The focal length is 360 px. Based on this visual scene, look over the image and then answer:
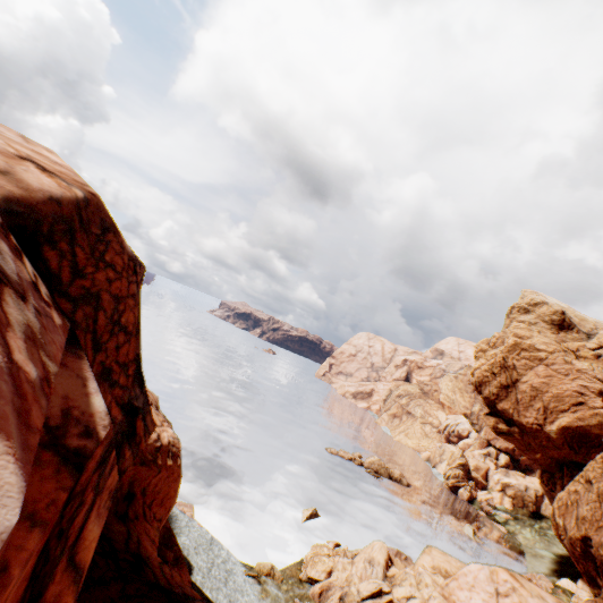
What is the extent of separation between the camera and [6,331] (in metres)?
2.75

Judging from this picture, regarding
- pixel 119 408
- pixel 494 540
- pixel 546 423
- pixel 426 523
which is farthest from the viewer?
pixel 494 540

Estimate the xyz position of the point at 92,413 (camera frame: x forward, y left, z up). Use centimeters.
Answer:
(478, 280, -148)

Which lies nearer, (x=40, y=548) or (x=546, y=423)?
(x=40, y=548)

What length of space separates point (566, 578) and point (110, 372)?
74242 millimetres

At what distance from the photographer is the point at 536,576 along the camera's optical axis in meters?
55.3

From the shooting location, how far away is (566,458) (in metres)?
53.0

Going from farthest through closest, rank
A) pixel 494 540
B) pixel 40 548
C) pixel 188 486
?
pixel 494 540 > pixel 188 486 > pixel 40 548

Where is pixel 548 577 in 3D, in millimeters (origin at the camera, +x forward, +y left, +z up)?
(56632, -36290, -40703)

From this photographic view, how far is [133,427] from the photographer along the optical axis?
22.6 feet

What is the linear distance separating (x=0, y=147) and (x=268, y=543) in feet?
139

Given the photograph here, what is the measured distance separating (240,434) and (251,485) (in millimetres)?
15831

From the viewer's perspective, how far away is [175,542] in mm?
26859

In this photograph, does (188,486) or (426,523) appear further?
(426,523)

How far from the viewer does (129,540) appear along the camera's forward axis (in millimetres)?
11026

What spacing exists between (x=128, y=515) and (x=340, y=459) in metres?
65.3

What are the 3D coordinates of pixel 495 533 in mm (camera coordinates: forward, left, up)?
(67951, -34631, -41398)

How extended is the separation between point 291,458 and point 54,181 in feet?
207

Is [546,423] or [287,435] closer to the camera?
[546,423]

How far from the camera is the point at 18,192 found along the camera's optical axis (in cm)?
528

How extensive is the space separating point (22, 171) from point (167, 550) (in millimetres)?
26799

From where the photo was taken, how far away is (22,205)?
5.27 metres

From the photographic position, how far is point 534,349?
5470 cm
